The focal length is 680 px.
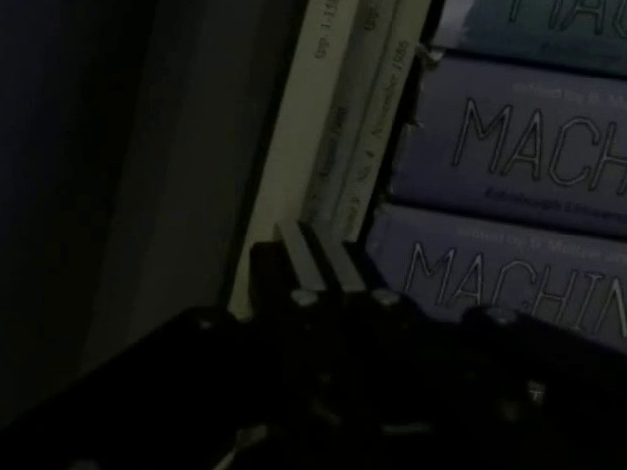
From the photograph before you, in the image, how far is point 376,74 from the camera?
196mm

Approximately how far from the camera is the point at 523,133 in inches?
7.79

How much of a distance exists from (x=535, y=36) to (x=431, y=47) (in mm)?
25

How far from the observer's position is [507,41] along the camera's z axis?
0.621 ft

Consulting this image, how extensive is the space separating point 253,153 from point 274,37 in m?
0.062

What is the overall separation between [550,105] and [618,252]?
0.048m

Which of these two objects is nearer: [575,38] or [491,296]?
[575,38]

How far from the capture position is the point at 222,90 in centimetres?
35.1

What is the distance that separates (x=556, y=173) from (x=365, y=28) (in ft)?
0.216

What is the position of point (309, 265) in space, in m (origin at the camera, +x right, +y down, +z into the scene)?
(-0.001, 0.006, 0.146)

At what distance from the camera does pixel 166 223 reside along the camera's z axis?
1.219ft

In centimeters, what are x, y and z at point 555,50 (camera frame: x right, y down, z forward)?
(6.2, -4.9, 19.1)

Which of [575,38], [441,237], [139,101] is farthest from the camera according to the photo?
[139,101]

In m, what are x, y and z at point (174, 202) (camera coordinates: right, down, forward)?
(-0.076, -0.018, 0.368)

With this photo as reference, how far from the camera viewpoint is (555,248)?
0.698ft

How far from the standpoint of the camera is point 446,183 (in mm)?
202

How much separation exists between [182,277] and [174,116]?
0.092m

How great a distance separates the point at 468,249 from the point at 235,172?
0.180 m

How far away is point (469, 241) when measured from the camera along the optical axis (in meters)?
0.211

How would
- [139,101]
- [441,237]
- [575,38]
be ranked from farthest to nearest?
[139,101] > [441,237] > [575,38]

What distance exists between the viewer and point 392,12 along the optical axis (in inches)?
7.32
